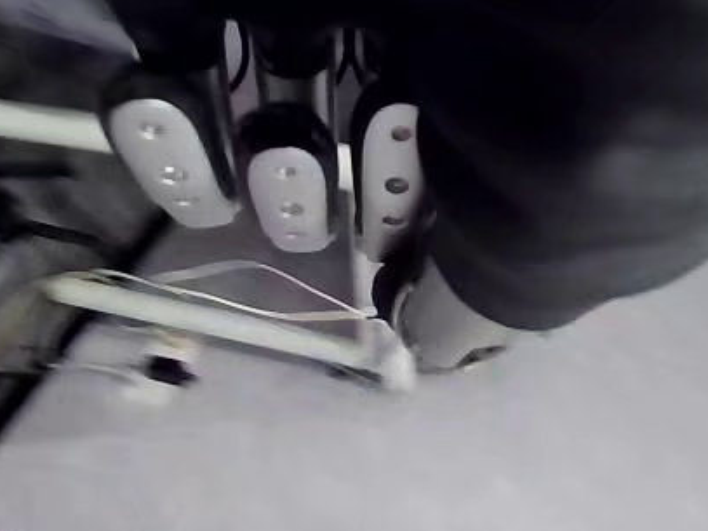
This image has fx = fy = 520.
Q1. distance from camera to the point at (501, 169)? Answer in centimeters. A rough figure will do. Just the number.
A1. 8

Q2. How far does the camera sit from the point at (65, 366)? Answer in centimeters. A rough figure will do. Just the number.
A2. 91

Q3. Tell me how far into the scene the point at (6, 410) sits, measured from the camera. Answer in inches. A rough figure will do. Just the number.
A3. 34

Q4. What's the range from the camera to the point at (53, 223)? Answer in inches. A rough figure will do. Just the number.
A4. 37

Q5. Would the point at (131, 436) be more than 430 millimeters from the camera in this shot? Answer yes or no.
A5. Yes.

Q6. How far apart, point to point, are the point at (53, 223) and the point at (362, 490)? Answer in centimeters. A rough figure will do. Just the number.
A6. 69

